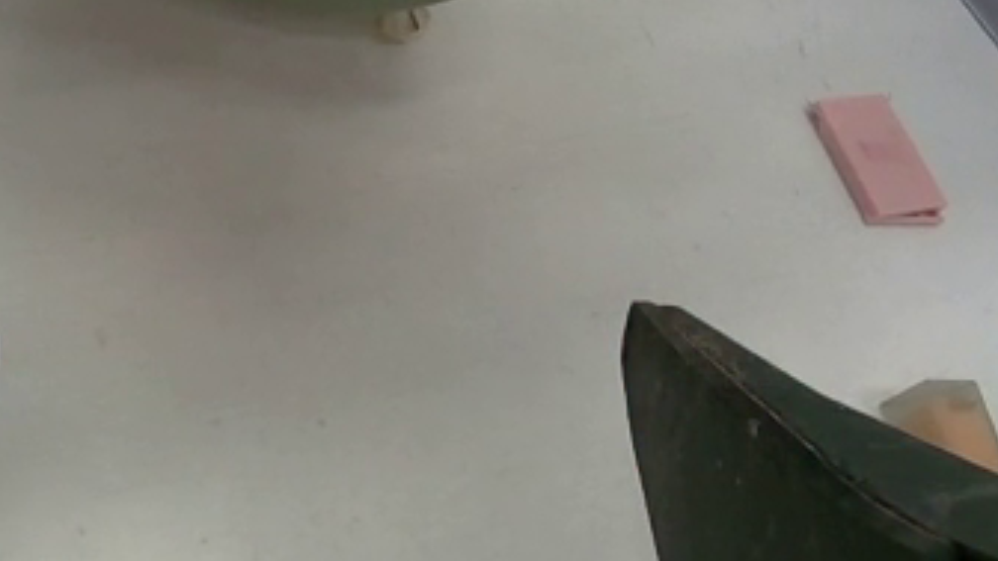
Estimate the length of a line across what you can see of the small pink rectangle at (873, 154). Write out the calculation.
Real span ≈ 8.0 cm
Opposite edges: (843, 97), (912, 225)
Span in the image = sqrt((912 - 843)^2 + (225 - 97)^2) = 145 px
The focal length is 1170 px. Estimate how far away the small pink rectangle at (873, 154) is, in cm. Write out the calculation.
Distance = focal length * real span / span in the image = 1170 * 8.0 / 145 = 64.6 cm
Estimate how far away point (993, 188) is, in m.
0.661
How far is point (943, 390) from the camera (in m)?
0.525
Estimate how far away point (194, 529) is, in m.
0.410
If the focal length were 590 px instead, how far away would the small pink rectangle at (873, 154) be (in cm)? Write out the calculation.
Distance = focal length * real span / span in the image = 590 * 8.0 / 145 = 32.6 cm
